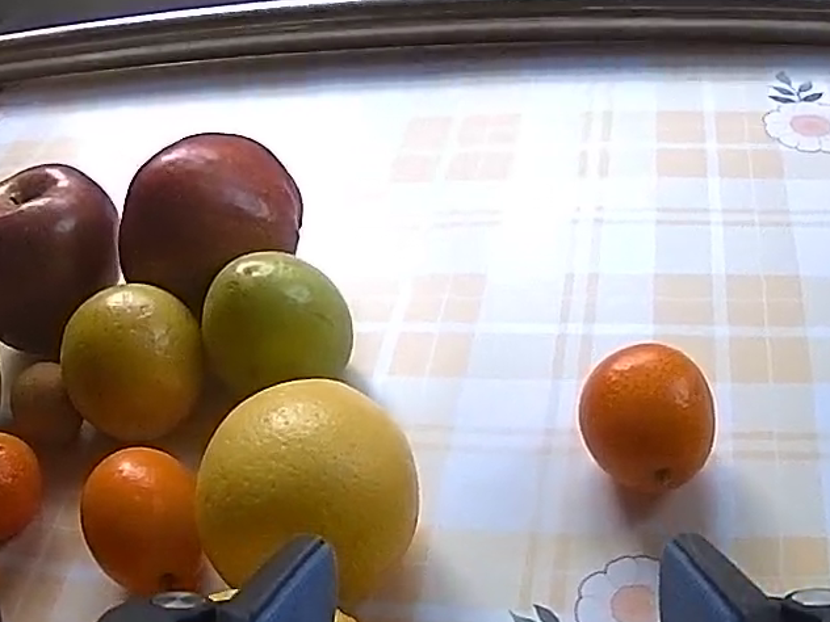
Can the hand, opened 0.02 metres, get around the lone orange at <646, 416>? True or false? False
